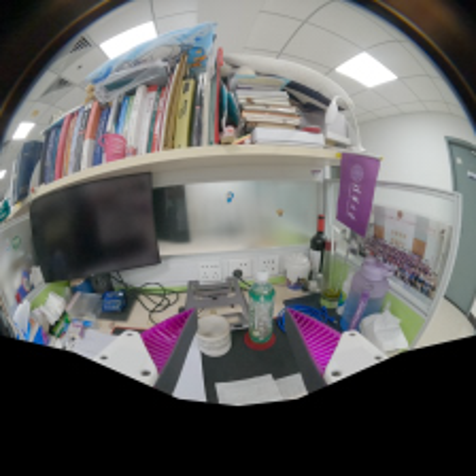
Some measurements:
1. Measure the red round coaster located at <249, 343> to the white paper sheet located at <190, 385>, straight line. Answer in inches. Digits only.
8.0
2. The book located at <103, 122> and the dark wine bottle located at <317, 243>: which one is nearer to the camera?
book
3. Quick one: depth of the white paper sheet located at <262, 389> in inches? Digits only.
11.7
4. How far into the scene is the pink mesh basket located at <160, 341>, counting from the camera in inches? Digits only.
3.7
